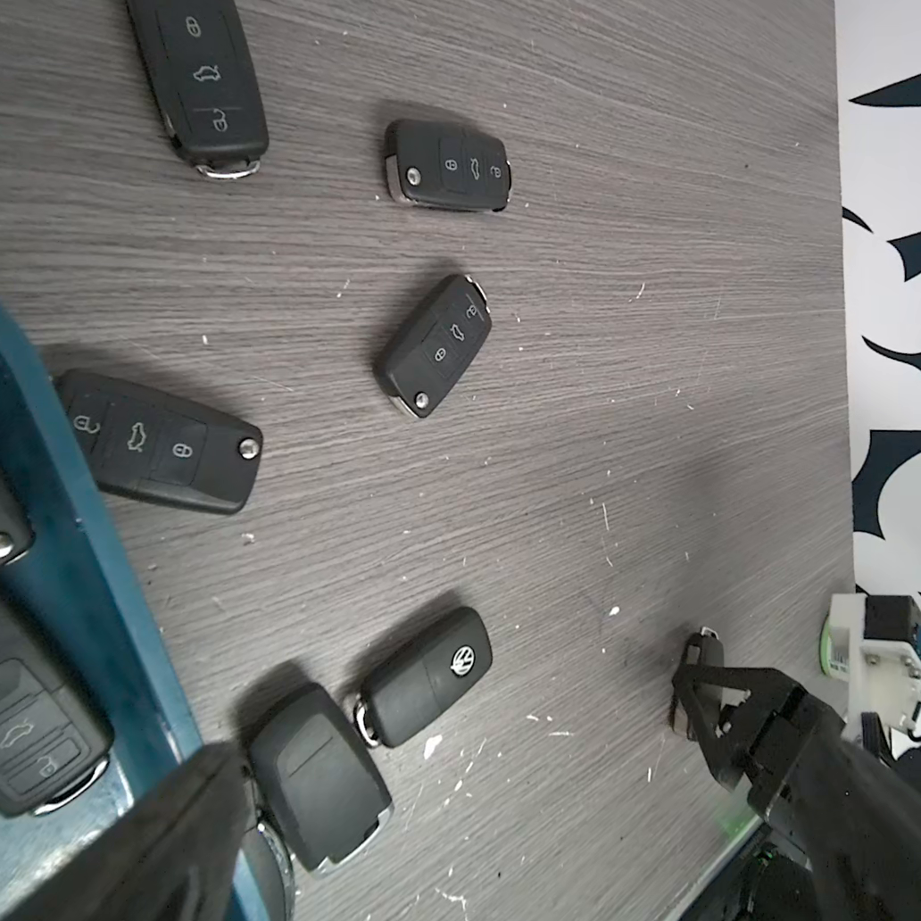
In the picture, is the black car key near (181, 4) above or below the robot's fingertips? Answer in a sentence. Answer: The black car key near (181, 4) appears above the robot's fingertips in the picture.
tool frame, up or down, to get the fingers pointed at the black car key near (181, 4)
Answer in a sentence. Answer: In the end effector's frame, the vertical direction toward the black car key near (181, 4) is up.
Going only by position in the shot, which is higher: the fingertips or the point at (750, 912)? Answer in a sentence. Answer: The fingertips are higher in the shot.
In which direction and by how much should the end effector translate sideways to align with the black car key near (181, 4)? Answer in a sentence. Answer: Centering the tool tip on the black car key near (181, 4) calls for a sideways translation of 11.1 centimeters left.
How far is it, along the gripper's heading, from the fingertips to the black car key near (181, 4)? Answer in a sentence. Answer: The forward distance from the fingertips along the gripper's axis to the black car key near (181, 4) is 17.8 centimeters.
